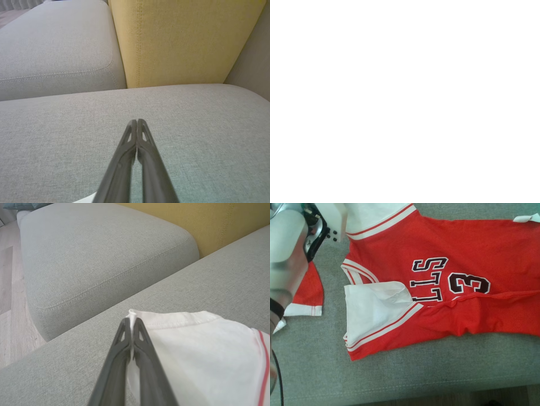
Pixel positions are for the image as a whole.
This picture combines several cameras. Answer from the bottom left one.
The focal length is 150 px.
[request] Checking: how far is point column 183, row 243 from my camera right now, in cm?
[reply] About 45.6 cm.
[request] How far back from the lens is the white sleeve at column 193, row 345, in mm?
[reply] Somewhere near 157 mm.
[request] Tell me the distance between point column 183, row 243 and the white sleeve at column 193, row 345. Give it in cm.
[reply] roughly 38.8 cm
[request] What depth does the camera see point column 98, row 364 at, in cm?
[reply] Roughly 18.5 cm.
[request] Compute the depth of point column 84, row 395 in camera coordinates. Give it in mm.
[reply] Maybe 161 mm.
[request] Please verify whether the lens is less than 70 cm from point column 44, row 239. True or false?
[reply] true
